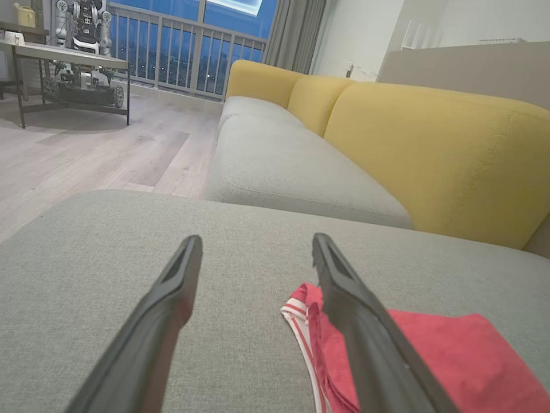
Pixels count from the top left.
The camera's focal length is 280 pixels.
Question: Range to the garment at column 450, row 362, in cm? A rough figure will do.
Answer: The camera is 22 centimetres from the garment at column 450, row 362.

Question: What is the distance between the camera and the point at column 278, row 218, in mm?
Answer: Somewhere near 480 millimetres.

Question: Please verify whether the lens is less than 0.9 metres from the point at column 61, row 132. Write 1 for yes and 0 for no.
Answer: 0

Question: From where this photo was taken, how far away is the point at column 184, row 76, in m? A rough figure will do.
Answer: 3.63 metres, roughly.

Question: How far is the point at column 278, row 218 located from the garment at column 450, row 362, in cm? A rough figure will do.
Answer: roughly 31 centimetres

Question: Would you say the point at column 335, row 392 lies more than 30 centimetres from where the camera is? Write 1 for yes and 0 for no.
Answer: 0

